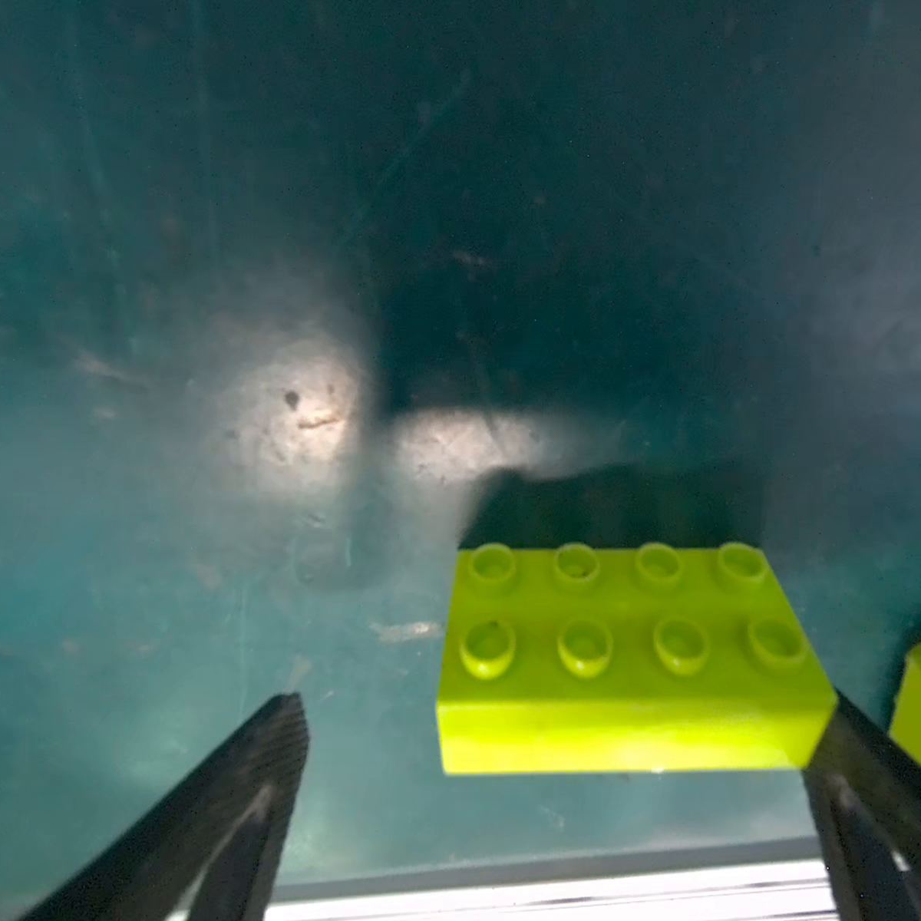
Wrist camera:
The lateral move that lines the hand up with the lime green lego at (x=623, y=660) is 16 mm to the right.
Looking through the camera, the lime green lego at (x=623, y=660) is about 85 mm away.
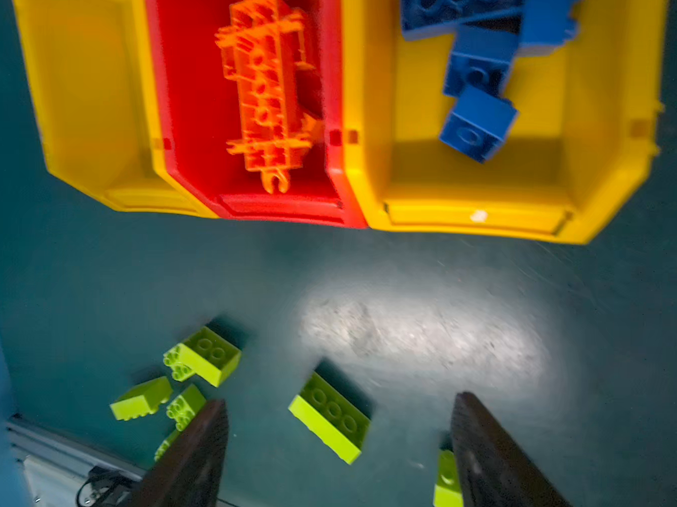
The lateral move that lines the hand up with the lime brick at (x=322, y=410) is 1 mm to the left.
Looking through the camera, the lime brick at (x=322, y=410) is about 280 mm away.
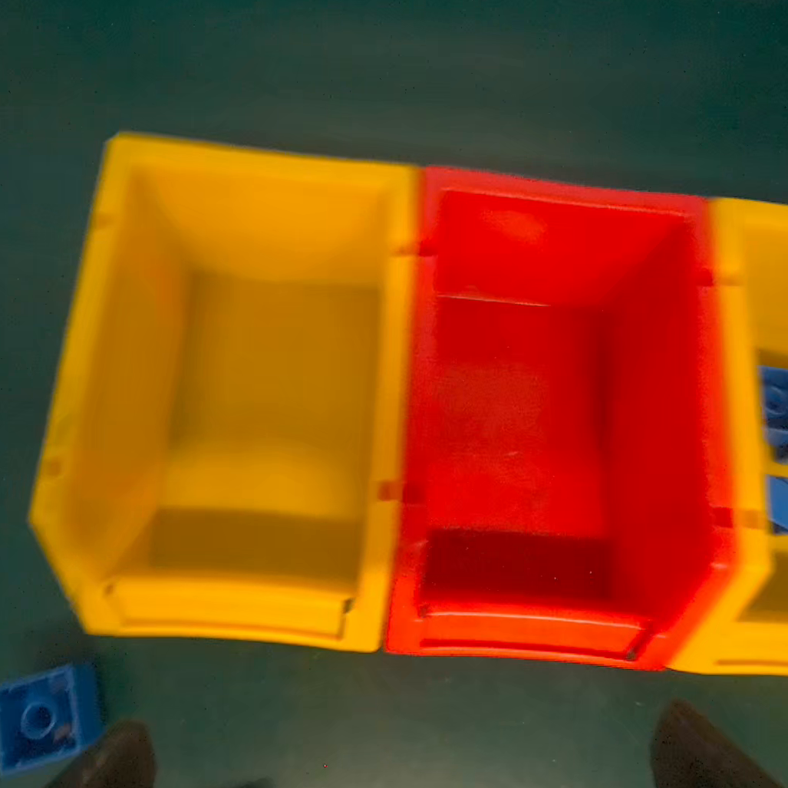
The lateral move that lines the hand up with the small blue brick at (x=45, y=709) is 143 mm to the left.
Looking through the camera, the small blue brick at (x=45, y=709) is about 215 mm away.
